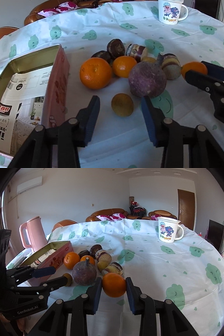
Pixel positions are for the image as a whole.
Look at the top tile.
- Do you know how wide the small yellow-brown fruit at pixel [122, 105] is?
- Around 26 mm
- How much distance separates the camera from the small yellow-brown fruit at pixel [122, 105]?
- Around 129 mm
